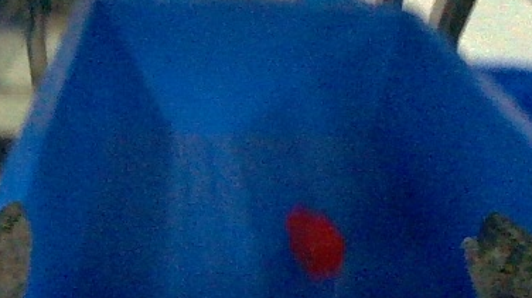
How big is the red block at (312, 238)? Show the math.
True span ≈ 6.6 cm
Edges: (291, 209), (336, 272)
Span in pixels = √((336 − 291)² + (272 − 209)²) = 77 px
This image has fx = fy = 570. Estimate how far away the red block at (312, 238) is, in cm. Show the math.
Distance = focal length × true span ÷ span in pixels = 570 × 6.6 ÷ 77 = 48.9 cm
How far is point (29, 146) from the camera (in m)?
0.341
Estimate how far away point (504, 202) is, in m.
0.417
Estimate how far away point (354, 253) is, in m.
0.518
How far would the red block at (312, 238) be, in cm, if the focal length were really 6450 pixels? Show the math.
Distance = focal length × true span ÷ span in pixels = 6450 × 6.6 ÷ 77 = 552.9 cm
